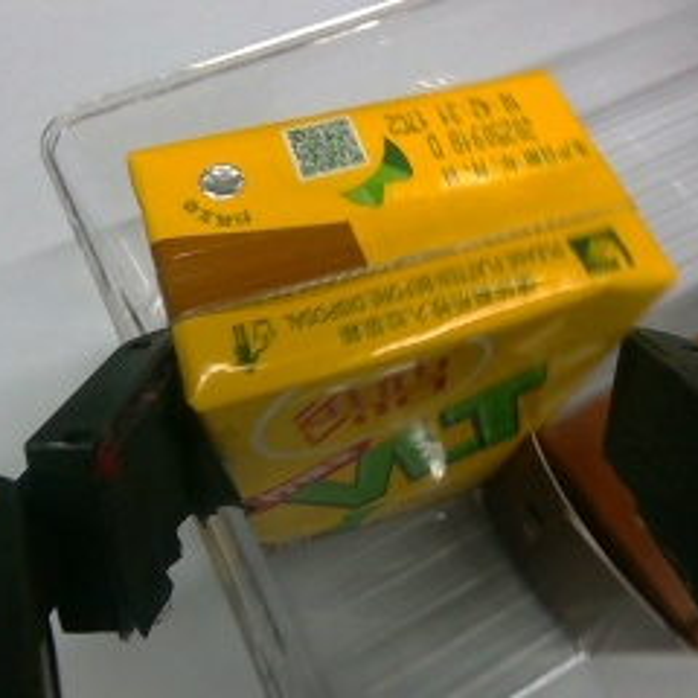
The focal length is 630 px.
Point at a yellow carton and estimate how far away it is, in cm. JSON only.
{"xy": [411, 263], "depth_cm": 8.0}
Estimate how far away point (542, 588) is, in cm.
16.3
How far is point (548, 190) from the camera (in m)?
0.083
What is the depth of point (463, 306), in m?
0.078
